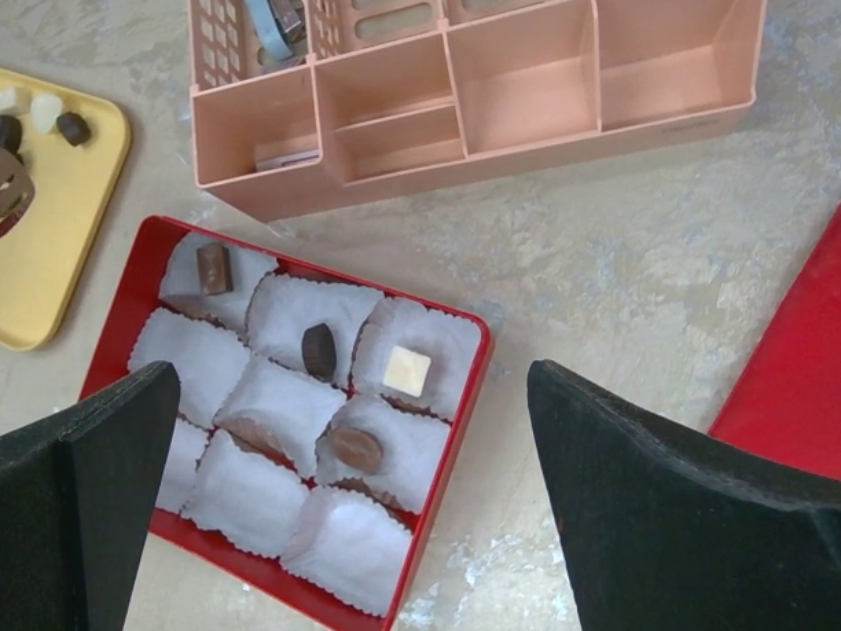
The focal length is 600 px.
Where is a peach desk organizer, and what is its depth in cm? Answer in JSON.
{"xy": [477, 77], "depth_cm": 39.1}
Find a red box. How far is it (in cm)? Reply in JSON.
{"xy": [162, 231], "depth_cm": 42.4}
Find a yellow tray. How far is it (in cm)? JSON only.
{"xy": [8, 290], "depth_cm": 50.9}
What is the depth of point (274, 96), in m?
0.39
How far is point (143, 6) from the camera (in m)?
0.51
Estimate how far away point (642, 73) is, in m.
0.39
